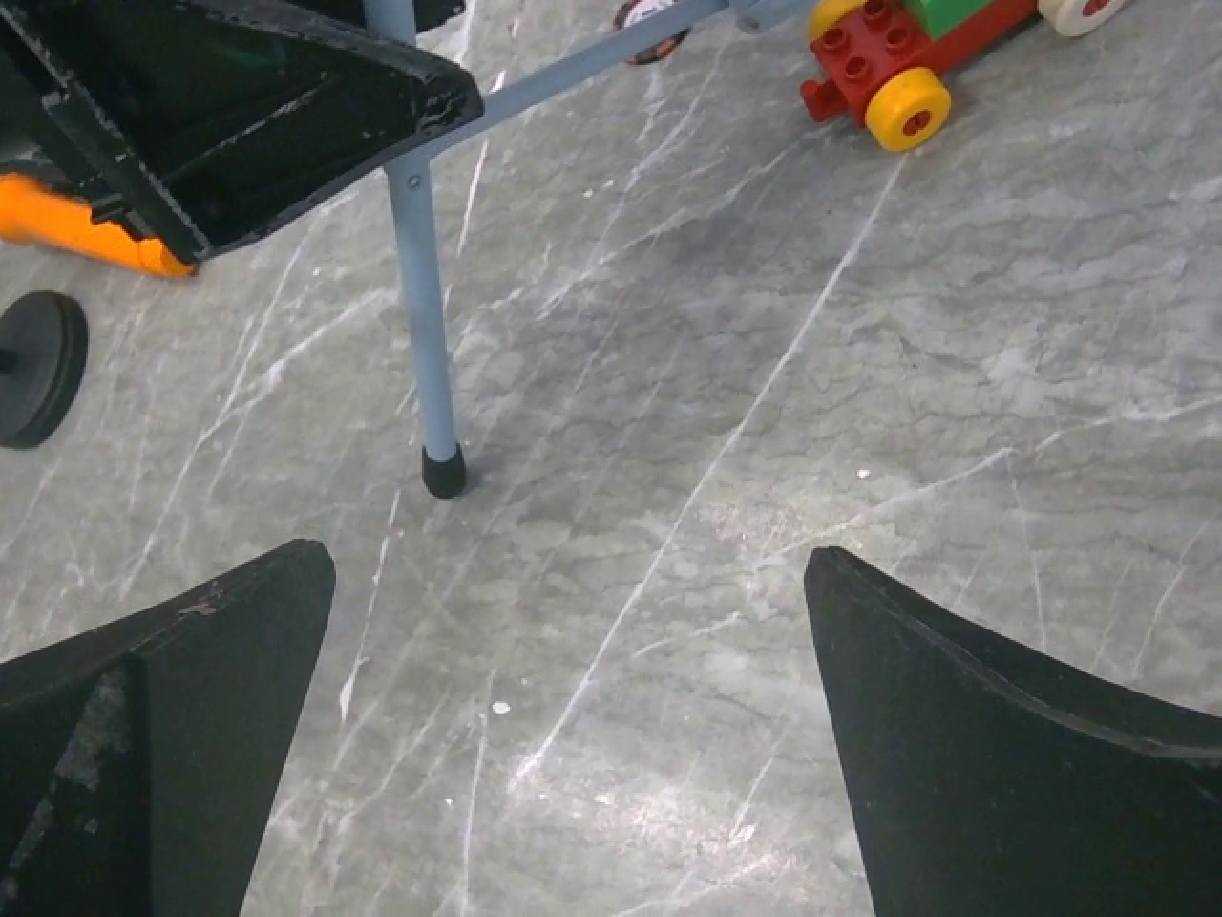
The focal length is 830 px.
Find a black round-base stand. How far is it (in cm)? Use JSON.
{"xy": [25, 390], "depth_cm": 56.1}
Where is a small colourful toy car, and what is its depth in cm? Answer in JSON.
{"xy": [886, 42], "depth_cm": 28.4}
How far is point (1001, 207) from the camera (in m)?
0.284
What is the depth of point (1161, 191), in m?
0.260
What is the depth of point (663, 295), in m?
0.344
